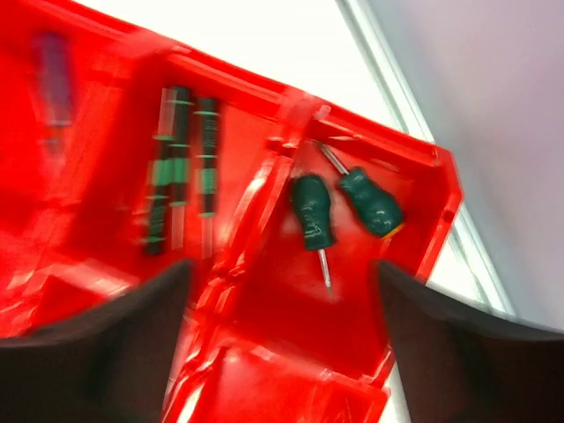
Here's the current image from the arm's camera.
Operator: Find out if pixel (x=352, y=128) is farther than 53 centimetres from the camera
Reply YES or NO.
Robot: NO
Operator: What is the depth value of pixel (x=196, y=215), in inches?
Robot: 11.6 inches
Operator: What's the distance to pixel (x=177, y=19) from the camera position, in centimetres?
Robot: 30.2 centimetres
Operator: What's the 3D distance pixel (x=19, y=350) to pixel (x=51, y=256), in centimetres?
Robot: 20.1 centimetres
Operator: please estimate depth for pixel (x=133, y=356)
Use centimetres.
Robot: 9.1 centimetres
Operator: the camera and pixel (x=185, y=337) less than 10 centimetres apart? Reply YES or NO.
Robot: NO
